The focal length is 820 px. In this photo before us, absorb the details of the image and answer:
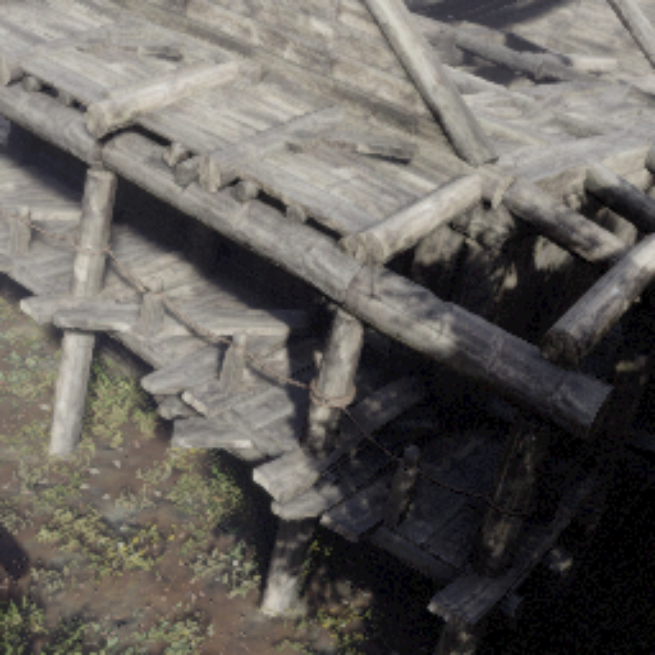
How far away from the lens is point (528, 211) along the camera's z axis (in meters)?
9.80

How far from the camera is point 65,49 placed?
1213cm

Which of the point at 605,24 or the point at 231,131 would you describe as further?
the point at 605,24

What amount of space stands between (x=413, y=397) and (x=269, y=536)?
10.2 feet

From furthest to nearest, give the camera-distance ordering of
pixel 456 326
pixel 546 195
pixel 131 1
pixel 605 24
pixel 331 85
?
pixel 605 24, pixel 131 1, pixel 331 85, pixel 546 195, pixel 456 326

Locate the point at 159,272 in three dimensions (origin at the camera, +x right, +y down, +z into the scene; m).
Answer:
(-2.48, -0.82, 12.39)

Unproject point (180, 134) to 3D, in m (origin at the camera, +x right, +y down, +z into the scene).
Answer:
(-1.82, -2.42, 10.40)

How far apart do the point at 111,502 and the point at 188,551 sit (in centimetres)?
147

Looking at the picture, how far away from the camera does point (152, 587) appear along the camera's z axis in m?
10.8

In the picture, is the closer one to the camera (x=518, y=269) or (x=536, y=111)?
(x=518, y=269)

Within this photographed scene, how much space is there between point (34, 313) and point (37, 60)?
12.1 ft

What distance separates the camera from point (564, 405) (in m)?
7.53

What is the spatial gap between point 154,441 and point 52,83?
5683 mm

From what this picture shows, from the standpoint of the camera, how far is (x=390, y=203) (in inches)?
374

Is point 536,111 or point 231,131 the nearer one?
point 231,131

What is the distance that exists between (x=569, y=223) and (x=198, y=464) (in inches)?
271

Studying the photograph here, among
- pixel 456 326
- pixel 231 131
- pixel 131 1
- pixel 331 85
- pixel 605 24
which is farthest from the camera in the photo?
pixel 605 24

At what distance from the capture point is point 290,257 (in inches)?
363

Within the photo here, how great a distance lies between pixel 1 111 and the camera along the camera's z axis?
11890mm

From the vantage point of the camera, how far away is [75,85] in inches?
441

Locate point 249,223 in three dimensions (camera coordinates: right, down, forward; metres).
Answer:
(-0.88, -1.20, 9.53)

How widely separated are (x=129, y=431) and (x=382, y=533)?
19.9 ft

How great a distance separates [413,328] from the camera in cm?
834
